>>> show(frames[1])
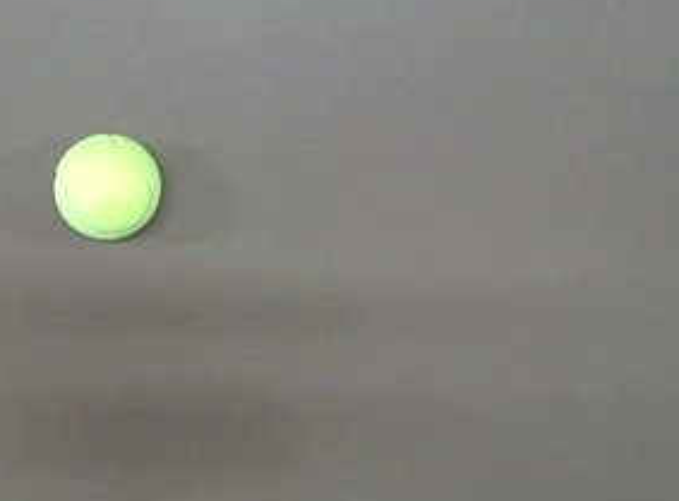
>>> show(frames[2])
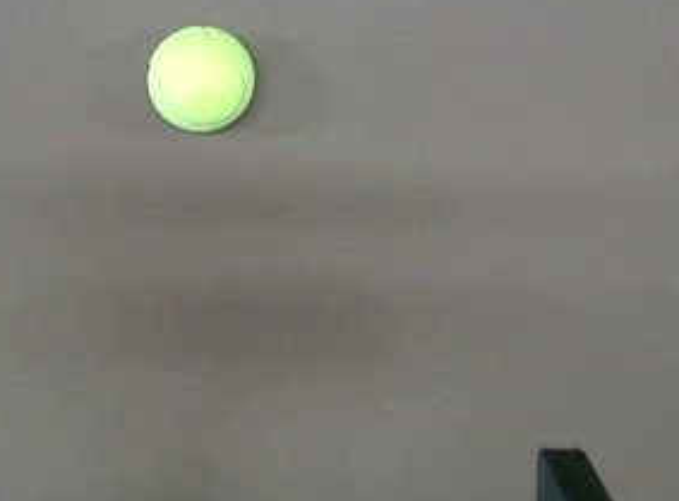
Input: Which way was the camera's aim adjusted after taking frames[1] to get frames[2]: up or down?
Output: down
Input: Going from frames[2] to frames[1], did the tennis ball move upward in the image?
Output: no
